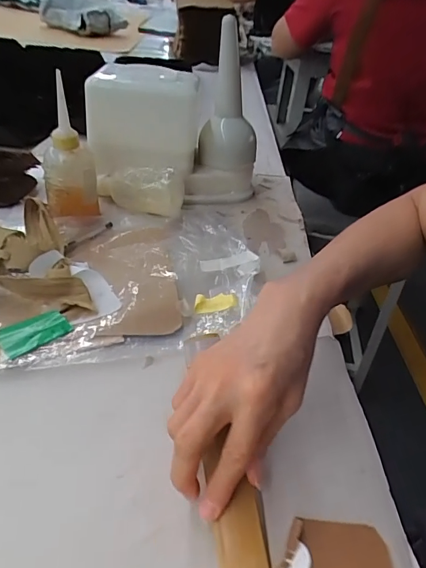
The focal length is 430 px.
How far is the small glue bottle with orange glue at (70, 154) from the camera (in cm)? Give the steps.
Edge pixels: (59, 69), (73, 216)
Physical size ≈ 17.6 cm
Size in pixels = √((73 − 59)² + (216 − 69)²) = 148 px
Distance from the camera = focal length × physical size ÷ size in pixels = 430 × 17.6 ÷ 148 = 51.1 cm
